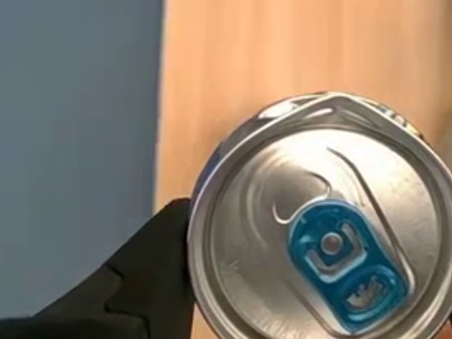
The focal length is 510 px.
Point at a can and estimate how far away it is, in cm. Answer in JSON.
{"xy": [330, 232], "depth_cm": 8.8}
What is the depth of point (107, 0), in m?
0.261
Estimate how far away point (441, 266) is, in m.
0.090
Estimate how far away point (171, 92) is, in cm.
22.2
